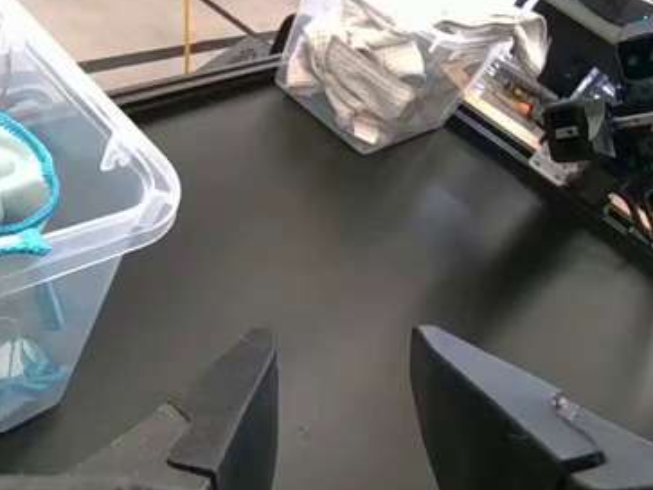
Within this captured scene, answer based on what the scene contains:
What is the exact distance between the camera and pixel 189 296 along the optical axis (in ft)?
1.260

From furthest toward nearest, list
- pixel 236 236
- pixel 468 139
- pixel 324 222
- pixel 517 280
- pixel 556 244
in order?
pixel 468 139 > pixel 556 244 > pixel 517 280 > pixel 324 222 > pixel 236 236

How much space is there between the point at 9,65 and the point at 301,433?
0.816 feet

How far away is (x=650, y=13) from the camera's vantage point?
1037 mm

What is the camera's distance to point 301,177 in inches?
21.56

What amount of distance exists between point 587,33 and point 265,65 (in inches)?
27.09

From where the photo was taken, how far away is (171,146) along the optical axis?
0.497 meters

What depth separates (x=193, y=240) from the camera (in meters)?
0.425

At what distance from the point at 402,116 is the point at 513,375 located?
0.558 meters

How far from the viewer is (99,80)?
2.118m

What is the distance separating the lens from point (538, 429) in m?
0.068

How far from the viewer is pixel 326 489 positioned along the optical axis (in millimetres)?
326

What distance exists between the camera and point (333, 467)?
1.110ft

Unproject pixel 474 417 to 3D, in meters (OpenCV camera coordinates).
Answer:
(0.020, 0.023, 0.079)

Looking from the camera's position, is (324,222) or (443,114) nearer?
(324,222)

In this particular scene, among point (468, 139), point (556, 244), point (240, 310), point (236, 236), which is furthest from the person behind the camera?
point (468, 139)

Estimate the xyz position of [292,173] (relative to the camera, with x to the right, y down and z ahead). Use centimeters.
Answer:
(-3.3, -6.6, 54.7)

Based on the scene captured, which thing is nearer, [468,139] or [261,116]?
[261,116]

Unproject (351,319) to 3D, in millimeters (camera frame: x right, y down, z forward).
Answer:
(18, 56, 437)

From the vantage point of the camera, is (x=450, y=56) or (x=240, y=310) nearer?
(x=240, y=310)

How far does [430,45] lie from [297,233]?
0.219 metres
